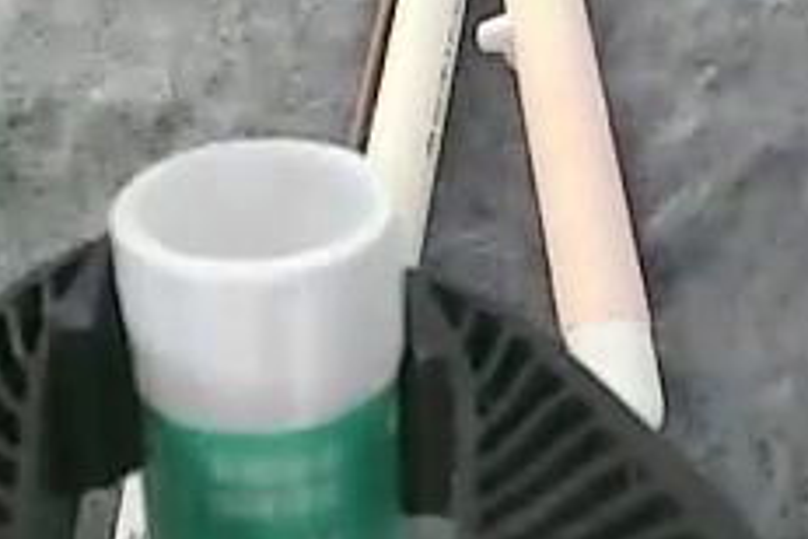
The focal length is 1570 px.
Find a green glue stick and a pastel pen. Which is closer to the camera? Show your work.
Green glue stick: pixel (309, 225), depth ≈ 12.7 cm
Pastel pen: pixel (543, 33), depth ≈ 23.2 cm
Comparison: 12.7 < 23.2
Closer to the camera: green glue stick
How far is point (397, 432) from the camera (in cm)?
12.4
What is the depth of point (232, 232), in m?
0.128
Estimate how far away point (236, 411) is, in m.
0.117
